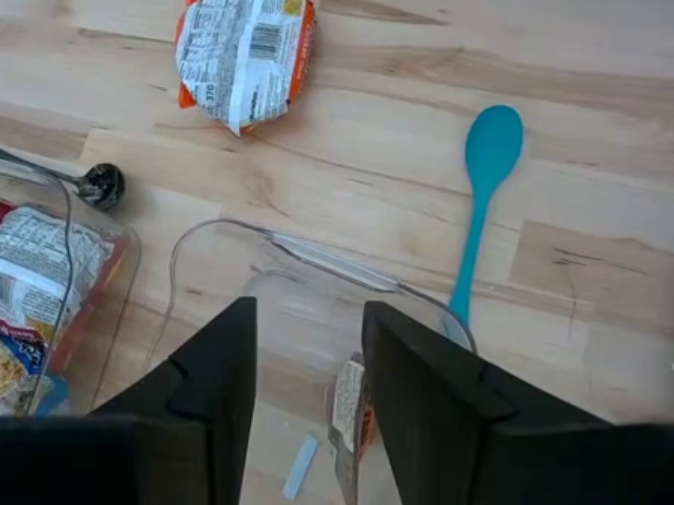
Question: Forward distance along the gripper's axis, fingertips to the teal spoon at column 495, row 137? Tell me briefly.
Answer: About 9.6 inches along the axis.

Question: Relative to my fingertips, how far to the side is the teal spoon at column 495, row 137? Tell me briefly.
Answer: Best guess: 5.8 inches right.

